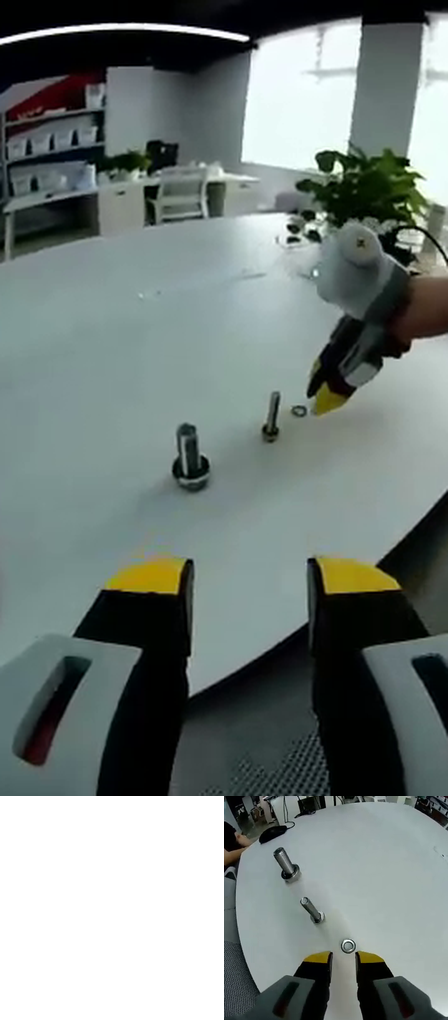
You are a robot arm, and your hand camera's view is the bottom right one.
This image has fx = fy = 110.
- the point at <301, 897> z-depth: 0.179 m
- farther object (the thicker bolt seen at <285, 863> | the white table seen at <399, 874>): the white table
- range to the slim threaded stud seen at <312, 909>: 0.128 m
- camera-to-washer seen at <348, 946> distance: 0.146 m
